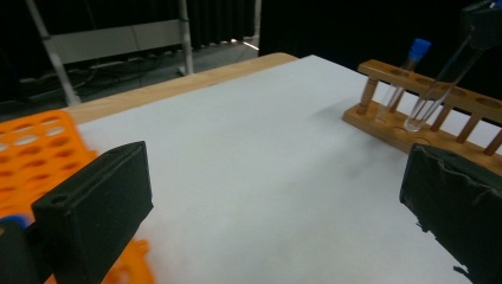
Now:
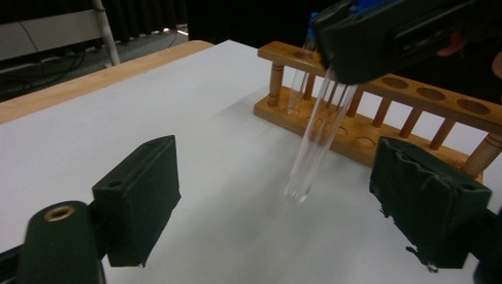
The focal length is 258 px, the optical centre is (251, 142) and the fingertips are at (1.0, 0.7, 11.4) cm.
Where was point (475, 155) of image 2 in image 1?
out of view
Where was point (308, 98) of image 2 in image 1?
[393, 111]
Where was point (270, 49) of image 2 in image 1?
[370, 65]
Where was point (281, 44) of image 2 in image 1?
[379, 62]
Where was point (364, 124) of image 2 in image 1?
[447, 139]
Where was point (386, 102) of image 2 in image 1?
[474, 120]
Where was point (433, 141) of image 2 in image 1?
out of view
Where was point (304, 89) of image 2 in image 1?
[393, 102]
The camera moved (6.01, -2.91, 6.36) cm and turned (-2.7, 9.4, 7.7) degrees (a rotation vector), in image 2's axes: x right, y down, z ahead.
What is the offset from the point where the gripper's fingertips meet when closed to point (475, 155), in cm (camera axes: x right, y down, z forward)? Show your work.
Match in image 1: out of view, so can't triangulate
Depth by eye ≈ 22.3 cm
Right of the camera ≈ 19.6 cm
Down from the camera ≈ 1.1 cm
Offset = (right, down, depth) − fingertips = (19.6, 1.1, 22.3) − (1.0, 0.7, 11.4) = (18.6, 0.4, 10.9) cm
Is that point where the fingertips would close? no
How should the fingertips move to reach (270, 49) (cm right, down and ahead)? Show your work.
Match in image 1: (370, 65)
Lens distortion: small
Without the rotation = (370, 65) rotated by (2.7, -9.4, -7.7) degrees = (312, 44)
Shift in x = 312 − 270 = 42 px
Pixels from centre = 312 − 251 = 61 px
Depth = (focal length × move right − pixels from centre × move ahead) ÷ shift = (258 × 6.01 − 61 × 6.36) ÷ 42 = (1550.58 − 387.96) ÷ 42 = 1162.62 ÷ 42 = 27.7 cm
Right of the camera ≈ 2.1 cm
Down from the camera ≈ -10.1 cm
Offset = (right, down, depth) − fingertips = (2.1, -10.1, 27.7) − (1.0, 0.7, 11.4) = (1.1, -10.8, 16.3) cm
Is that point where the fingertips would close? no
